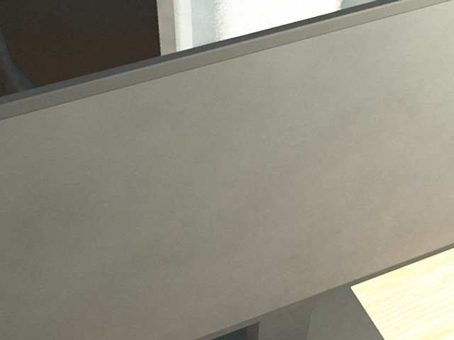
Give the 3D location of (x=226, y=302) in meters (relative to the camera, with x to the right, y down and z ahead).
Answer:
(0.000, 0.110, 0.612)

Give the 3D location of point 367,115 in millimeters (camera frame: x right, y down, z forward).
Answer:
(98, -38, 517)

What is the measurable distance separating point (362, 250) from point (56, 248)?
280 mm

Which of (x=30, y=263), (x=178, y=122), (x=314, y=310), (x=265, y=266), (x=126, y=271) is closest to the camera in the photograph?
(x=178, y=122)

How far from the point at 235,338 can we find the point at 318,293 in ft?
0.46

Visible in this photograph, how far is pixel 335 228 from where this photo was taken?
60.1 cm

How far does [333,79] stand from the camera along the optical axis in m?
0.48

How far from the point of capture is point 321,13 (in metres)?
0.94

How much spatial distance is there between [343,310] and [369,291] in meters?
0.05

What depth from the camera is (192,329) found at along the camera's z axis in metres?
0.62

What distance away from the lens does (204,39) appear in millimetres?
975

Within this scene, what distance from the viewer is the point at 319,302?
79.7 cm

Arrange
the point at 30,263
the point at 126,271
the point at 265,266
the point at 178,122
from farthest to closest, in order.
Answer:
the point at 265,266
the point at 126,271
the point at 30,263
the point at 178,122

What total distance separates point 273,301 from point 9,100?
1.085 ft

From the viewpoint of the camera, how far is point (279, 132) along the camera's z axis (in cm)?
49.1

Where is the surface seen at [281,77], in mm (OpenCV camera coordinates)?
(33, -57, 457)

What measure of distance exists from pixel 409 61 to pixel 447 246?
268mm

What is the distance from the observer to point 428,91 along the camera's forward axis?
1.728 feet

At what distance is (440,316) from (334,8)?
1.307 feet

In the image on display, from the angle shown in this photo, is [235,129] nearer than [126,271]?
Yes

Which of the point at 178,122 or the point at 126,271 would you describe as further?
the point at 126,271

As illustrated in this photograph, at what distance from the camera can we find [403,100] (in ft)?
1.72
